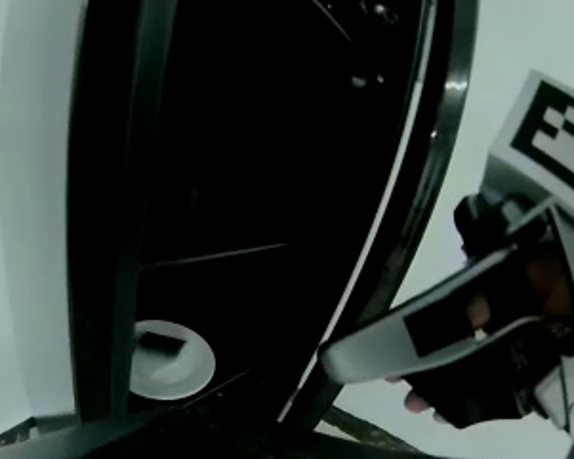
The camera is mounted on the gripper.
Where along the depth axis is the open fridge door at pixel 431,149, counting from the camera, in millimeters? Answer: 350 mm
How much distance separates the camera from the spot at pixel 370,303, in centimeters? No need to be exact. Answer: 40 cm
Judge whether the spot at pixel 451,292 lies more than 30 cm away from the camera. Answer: No
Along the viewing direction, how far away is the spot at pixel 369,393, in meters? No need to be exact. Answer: 0.80 m
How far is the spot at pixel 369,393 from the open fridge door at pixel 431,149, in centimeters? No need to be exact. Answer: 73 cm
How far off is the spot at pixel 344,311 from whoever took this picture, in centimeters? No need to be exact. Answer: 41 cm
